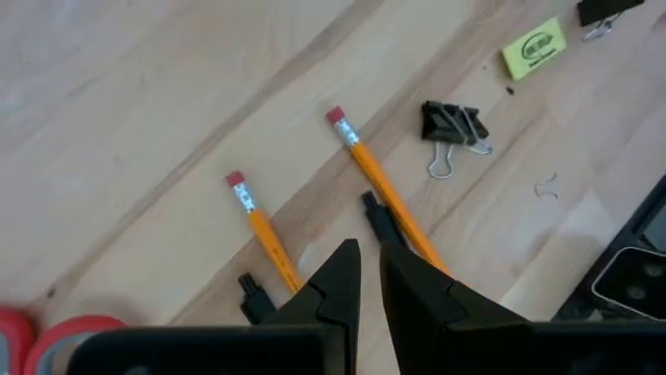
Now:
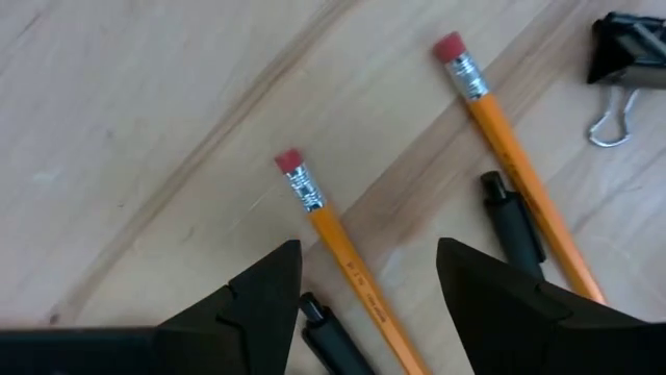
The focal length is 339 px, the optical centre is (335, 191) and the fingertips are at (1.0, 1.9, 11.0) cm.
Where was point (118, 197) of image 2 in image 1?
[115, 201]
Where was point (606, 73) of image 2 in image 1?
[426, 135]
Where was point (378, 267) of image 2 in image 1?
[297, 255]
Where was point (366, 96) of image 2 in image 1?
[286, 142]
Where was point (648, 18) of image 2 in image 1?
[449, 105]
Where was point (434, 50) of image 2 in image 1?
[327, 116]
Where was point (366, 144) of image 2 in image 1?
[286, 172]
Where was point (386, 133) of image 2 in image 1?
[297, 166]
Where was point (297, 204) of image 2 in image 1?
[239, 208]
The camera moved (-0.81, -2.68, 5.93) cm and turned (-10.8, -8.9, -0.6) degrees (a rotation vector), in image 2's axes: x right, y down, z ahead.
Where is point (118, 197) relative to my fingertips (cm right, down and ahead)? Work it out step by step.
Same point in image 1: (115, 201)
Lens distortion: small
With the camera's turn undone = (115, 201) rotated by (10.8, 8.9, 0.6) degrees = (182, 136)
Disparity in x = 182 - 118 = 64 px
Pixels from centre = 182 - 335 = -153 px
Depth = (focal length × move right - pixels from centre × move ahead) / disparity = (339 × (-0.81) - (-153) × 5.93) / 64 = (-274.59 - (-907.29)) / 64 = 632.7 / 64 = 9.9 cm
Right of the camera = (x - centre x) × depth / focal length = (118 - 335) × 9.9 / 339 = -6.3 cm
Down from the camera = (y - centre y) × depth / focal length = (197 - 191) × 9.9 / 339 = 0.2 cm
From the fingertips = (right, down, depth) - fingertips = (-6.3, 0.2, 9.9) - (1.0, 1.9, 11.0) = (-7.3, -1.7, -1.1) cm
Would closing now pinch that exact spot? no
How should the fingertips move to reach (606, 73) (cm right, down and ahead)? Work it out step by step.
Same point in image 1: (426, 135)
Lens distortion: small
With the camera's turn undone = (426, 135) rotated by (10.8, 8.9, 0.6) degrees = (493, 62)
Disparity in x = 493 - 606 = -113 px
Pixels from centre = 493 - 335 = 158 px
Depth = (focal length × move right - pixels from centre × move ahead) / disparity = (339 × (-0.81) - 158 × 5.93) / (-113) = (-274.59 - 936.94) / (-113) = -1211.53 / (-113) = 10.7 cm
Right of the camera ≈ 8.7 cm
Down from the camera ≈ -3.8 cm
From the fingertips = (right, down, depth) - fingertips = (8.7, -3.8, 10.7) - (1.0, 1.9, 11.0) = (7.7, -5.7, -0.3) cm
Would closing now pinch that exact spot? no
